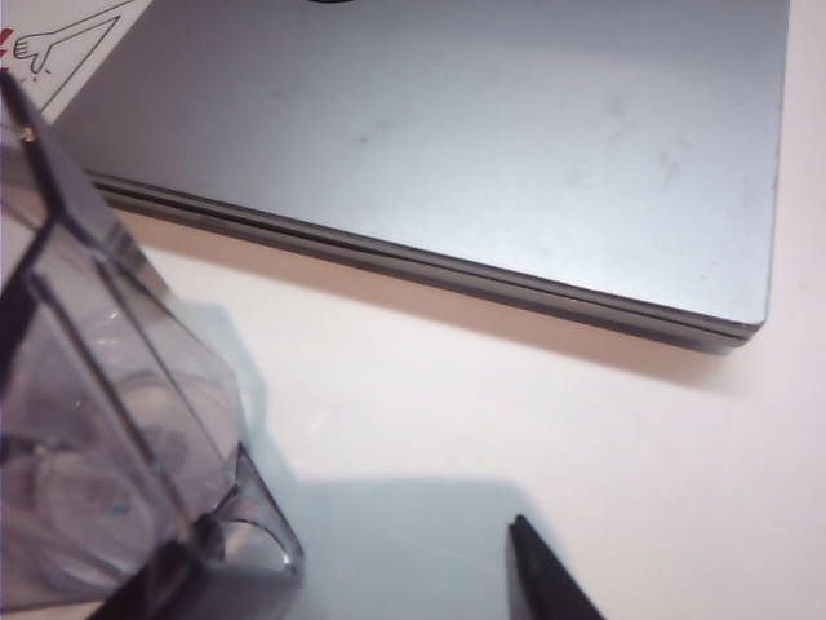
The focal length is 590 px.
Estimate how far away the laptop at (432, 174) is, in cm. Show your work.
Real size ≈ 20.8 cm
Edges: (90, 174), (776, 174)
Size in pixels = 776 − 90 = 686 px
Depth = focal length × real size ÷ size in pixels = 590 × 20.8 ÷ 686 = 17.9 cm
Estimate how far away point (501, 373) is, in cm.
16.7
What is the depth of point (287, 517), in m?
0.152
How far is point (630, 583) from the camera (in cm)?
14.0
